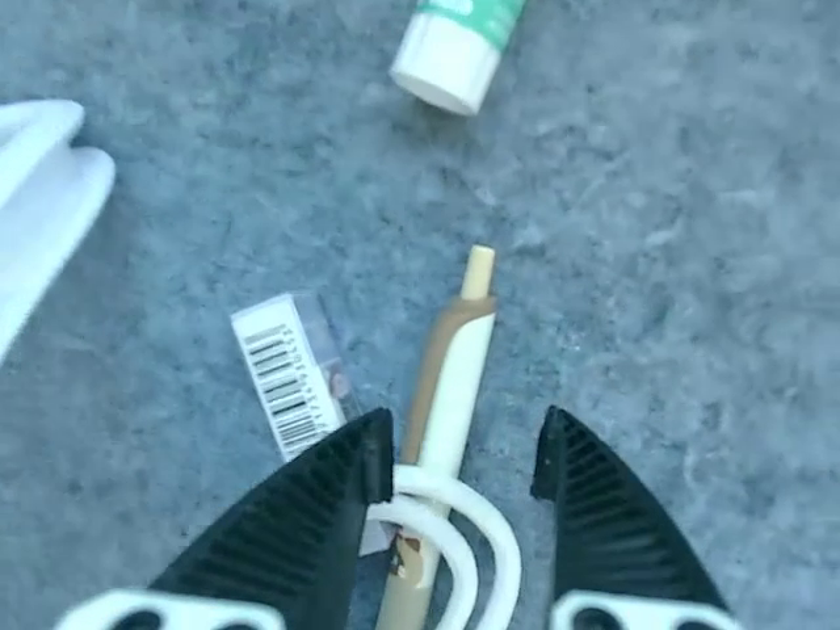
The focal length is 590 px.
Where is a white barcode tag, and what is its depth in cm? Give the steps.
Location: (290, 366)
Edge pixels: (256, 388), (339, 356)
Size in pixels = √((339 - 256)² + (388 - 356)²) = 89 px
Actual size ≈ 2.0 cm
Depth = focal length · actual size / size in pixels = 590 · 2.0 / 89 = 13.3 cm
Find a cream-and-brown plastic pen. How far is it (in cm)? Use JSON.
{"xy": [445, 381], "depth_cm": 13.0}
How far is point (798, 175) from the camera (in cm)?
12.0
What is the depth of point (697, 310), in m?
0.12
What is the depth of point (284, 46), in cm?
14.0
